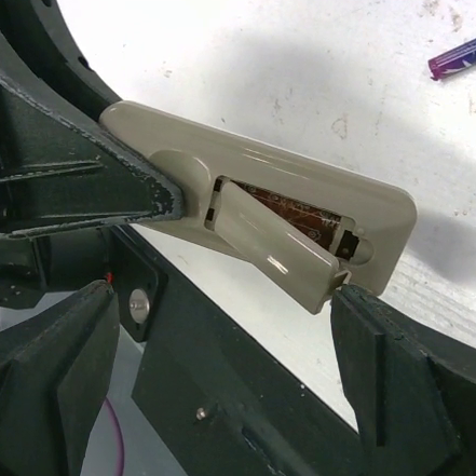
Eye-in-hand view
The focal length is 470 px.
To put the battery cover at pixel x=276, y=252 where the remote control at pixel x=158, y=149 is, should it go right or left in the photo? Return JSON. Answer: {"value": "left"}
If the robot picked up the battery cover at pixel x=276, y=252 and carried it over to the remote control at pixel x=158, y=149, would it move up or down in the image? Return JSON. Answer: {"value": "up"}
